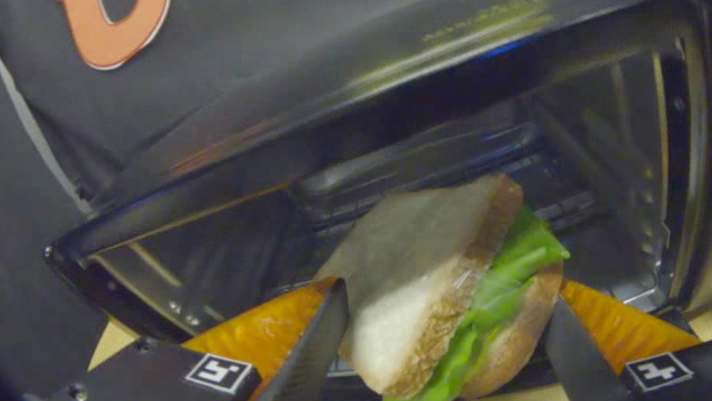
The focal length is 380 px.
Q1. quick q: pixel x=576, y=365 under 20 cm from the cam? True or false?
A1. True

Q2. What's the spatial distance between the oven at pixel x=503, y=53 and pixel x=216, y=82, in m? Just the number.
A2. 0.542

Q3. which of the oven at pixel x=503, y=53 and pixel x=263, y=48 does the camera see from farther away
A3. pixel x=263, y=48

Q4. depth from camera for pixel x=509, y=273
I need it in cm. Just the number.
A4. 12.8

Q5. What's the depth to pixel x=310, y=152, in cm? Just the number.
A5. 8.9

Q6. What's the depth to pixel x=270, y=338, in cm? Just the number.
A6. 11.4

